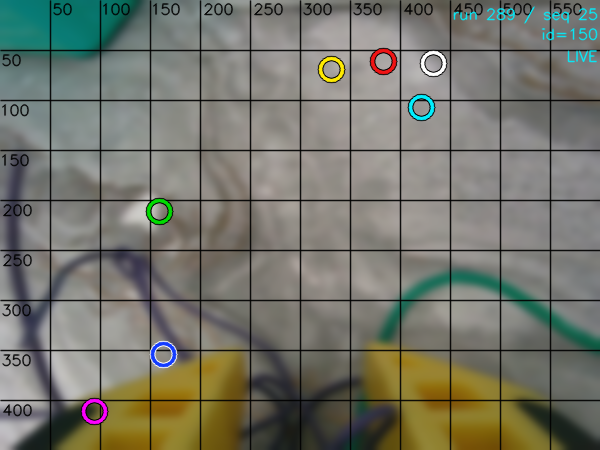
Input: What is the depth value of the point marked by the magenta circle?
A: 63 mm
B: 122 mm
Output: A: 63 mm
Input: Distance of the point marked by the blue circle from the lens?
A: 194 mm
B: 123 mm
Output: B: 123 mm
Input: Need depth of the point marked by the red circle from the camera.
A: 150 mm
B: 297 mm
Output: A: 150 mm
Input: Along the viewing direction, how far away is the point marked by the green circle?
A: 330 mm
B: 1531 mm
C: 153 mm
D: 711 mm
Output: C: 153 mm
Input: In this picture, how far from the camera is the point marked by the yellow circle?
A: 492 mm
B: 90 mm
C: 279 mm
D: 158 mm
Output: D: 158 mm
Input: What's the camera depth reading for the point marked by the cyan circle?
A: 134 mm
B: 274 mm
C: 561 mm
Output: A: 134 mm
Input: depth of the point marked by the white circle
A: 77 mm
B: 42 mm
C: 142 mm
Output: C: 142 mm
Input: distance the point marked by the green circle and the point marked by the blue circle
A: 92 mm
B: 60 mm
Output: B: 60 mm
